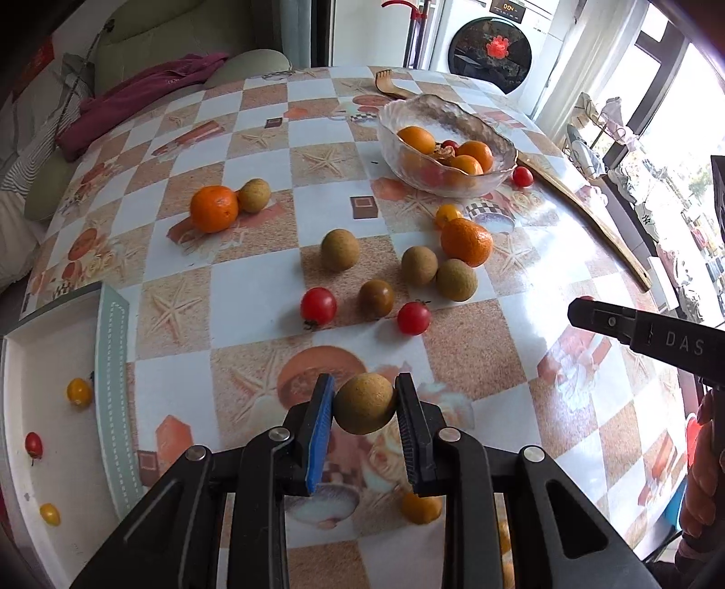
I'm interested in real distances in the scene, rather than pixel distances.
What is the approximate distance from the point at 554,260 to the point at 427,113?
0.631ft

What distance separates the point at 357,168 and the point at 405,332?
159 millimetres

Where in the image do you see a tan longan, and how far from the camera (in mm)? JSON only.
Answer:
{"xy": [364, 403], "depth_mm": 105}

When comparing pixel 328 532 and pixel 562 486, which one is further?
pixel 328 532

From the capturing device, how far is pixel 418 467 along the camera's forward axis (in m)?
0.069

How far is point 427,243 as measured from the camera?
0.201 m

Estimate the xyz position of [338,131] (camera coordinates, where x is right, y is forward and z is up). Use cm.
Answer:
(-2.8, 25.5, 19.1)

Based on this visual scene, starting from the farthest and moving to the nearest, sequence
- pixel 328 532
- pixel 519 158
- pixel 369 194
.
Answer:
pixel 519 158, pixel 369 194, pixel 328 532

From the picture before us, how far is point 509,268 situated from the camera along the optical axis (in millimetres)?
201

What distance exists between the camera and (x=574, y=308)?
0.471 feet

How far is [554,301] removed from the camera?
0.633ft

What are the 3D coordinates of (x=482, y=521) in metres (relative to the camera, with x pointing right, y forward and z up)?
(0.025, 0.043, -0.045)

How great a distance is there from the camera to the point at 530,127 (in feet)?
1.050

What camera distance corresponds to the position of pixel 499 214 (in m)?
0.226

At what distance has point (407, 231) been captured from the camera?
0.204 metres

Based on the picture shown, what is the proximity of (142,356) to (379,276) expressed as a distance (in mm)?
177

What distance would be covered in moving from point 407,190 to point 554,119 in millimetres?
1718

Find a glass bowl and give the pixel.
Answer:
[457, 113]

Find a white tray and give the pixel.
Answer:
[54,344]

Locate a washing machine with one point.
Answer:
(491, 50)

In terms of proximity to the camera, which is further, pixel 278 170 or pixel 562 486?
pixel 278 170
